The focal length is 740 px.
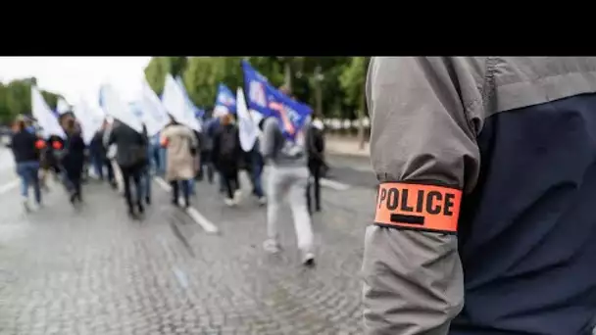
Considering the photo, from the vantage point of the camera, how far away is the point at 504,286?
4.09 ft

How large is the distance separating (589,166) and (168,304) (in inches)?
179

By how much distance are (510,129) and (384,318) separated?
366 millimetres

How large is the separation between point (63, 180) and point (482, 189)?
1485 centimetres

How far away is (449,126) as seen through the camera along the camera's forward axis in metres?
1.12

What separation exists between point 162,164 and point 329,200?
7.15 meters

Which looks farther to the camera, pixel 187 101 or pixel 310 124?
pixel 187 101

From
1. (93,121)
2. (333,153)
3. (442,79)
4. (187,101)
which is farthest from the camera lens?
(333,153)

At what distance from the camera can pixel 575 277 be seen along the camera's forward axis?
4.08ft

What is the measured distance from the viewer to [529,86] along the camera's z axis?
3.96 ft

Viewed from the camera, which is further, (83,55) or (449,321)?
(449,321)

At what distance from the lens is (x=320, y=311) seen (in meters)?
5.14

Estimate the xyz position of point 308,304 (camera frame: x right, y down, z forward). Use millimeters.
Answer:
(74, 982, 5332)

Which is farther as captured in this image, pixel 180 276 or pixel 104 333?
pixel 180 276

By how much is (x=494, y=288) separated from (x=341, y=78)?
2963 cm

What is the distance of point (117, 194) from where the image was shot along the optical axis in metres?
14.9

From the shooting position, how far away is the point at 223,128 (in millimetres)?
12688

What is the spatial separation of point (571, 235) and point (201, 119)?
67.7 feet

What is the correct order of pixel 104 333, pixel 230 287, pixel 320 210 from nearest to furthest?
1. pixel 104 333
2. pixel 230 287
3. pixel 320 210

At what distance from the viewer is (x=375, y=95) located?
3.96ft

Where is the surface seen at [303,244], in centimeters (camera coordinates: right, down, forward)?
(5, 69, 665)

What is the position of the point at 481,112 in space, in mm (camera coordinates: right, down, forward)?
(291, -88, 1176)

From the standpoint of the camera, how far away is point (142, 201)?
40.5ft
